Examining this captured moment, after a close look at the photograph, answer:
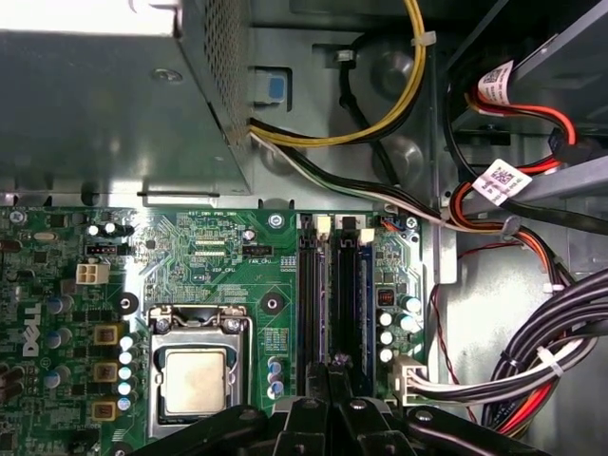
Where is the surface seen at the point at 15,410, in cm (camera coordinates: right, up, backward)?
(-14.3, -8.9, -18.6)

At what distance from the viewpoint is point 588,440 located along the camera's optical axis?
0.722 ft

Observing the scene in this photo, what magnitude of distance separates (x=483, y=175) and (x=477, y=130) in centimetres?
9.0

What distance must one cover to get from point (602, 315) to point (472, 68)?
0.365ft

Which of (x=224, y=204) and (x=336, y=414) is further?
(x=224, y=204)

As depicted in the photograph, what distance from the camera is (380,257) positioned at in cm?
20.1

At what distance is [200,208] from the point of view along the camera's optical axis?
200 millimetres

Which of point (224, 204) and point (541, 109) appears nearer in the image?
point (541, 109)

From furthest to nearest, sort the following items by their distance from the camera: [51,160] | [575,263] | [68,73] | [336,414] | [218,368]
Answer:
[218,368], [575,263], [51,160], [336,414], [68,73]

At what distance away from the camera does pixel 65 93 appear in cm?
8.0

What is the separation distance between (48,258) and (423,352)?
20.0 centimetres

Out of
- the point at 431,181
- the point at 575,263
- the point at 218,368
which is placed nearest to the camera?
the point at 575,263

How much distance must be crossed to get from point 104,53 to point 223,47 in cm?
4.7

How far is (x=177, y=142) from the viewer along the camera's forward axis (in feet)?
0.38

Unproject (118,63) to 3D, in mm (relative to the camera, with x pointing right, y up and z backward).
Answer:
(-33, 31, -68)

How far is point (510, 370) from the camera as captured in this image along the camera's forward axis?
15.6 centimetres

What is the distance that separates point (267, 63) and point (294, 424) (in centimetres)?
19.4

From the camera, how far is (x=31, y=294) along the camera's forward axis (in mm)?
190

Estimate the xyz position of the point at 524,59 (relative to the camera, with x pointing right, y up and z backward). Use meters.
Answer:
(0.087, 0.068, -0.145)

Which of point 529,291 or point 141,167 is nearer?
point 141,167

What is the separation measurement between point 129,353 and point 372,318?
12.0 cm

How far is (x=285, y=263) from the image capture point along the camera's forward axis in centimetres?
19.9

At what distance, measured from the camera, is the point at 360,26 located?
21.6 cm
